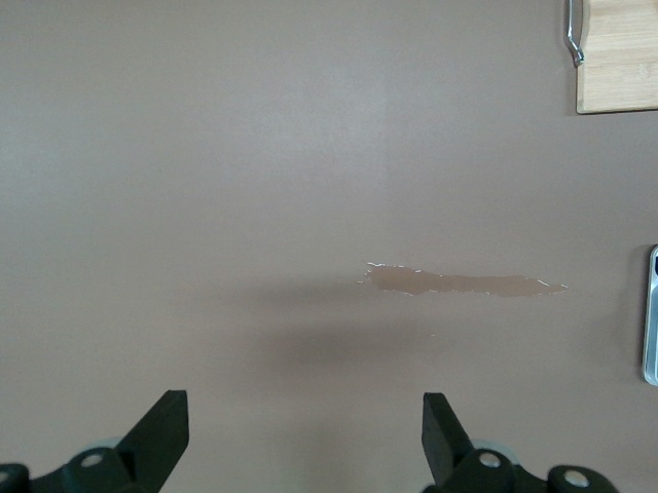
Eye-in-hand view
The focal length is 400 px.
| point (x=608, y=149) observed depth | 0.53 metres |
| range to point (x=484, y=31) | 0.52 metres |
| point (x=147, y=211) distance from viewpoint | 0.57 metres |
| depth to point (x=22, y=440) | 0.63 metres |
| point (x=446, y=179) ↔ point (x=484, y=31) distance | 0.20 metres |
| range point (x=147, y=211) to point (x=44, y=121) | 0.19 metres |
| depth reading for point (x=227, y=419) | 0.61 metres |
